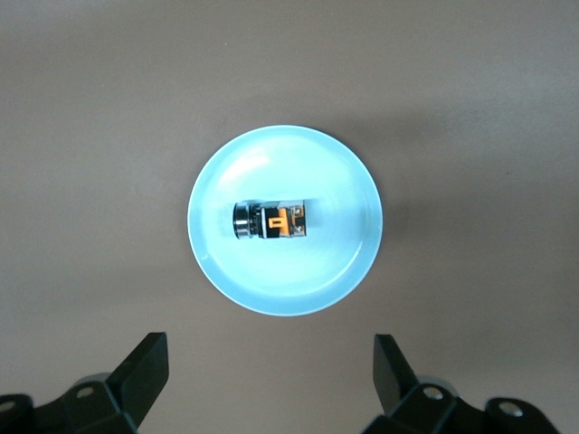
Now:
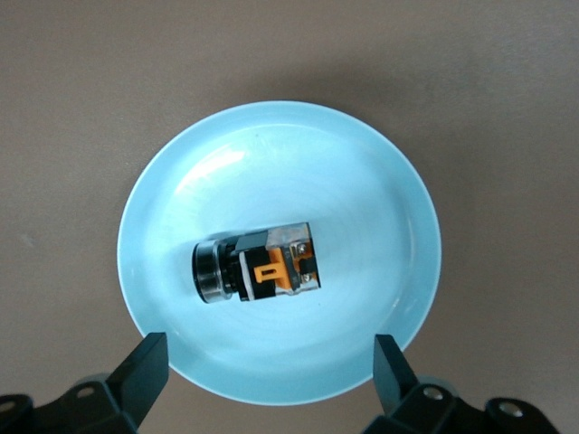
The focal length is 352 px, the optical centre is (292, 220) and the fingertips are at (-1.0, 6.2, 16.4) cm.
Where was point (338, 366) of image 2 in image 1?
[313, 292]
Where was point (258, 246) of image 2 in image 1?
[273, 206]
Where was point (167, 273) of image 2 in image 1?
[215, 220]
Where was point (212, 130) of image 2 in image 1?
[254, 138]
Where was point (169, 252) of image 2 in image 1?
[218, 207]
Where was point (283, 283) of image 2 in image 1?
[284, 230]
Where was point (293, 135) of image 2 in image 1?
[302, 146]
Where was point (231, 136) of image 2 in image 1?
[265, 142]
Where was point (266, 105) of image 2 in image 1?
[288, 127]
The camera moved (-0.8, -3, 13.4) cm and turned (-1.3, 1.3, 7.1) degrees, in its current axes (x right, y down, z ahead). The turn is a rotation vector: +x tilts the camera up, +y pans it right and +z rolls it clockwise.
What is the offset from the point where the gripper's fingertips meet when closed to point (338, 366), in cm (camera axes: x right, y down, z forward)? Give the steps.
Match in image 1: (313, 292)
Lens distortion: small
Corrected for the turn = (313, 292) rotated by (1.3, -1.3, -7.1) degrees = (313, 281)
Shift in y = 281 - 366 = -85 px
Pixels from centre = 281 - 220 = 61 px
Depth = (focal length * move down - pixels from centre * move ahead) / shift = (352 * (-3) - 61 * 13.4) / (-85) = (-1056 - 817.4) / (-85) = -1873.4 / (-85) = 22.0 cm
Right of the camera = (x - centre x) * depth / focal length = (338 - 292) * 22.0 / 352 = 2.9 cm
Down from the camera = (y - centre y) * depth / focal length = (366 - 220) * 22.0 / 352 = 9.1 cm
Offset = (right, down, depth) - fingertips = (2.9, 9.1, 22.0) - (-1.0, 6.2, 16.4) = (3.9, 2.9, 5.6) cm
Would the fingertips close on that exact spot? no
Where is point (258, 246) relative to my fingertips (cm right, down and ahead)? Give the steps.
Match in image 1: (273, 206)
Lens distortion: small
Corrected for the turn = (273, 206) rotated by (1.3, -1.3, -7.1) degrees = (263, 201)
Shift in y = 201 - 246 = -45 px
Pixels from centre = 201 - 220 = -19 px
Depth = (focal length * move down - pixels from centre * move ahead) / shift = (352 * (-3) - (-19) * 13.4) / (-45) = (-1056 - (-254.6)) / (-45) = -801.4 / (-45) = 17.8 cm
Right of the camera = (x - centre x) * depth / focal length = (258 - 292) * 17.8 / 352 = -1.7 cm
Down from the camera = (y - centre y) * depth / focal length = (246 - 220) * 17.8 / 352 = 1.3 cm
Offset = (right, down, depth) - fingertips = (-1.7, 1.3, 17.8) - (-1.0, 6.2, 16.4) = (-0.7, -4.9, 1.4) cm
Would the fingertips close on that exact spot? no
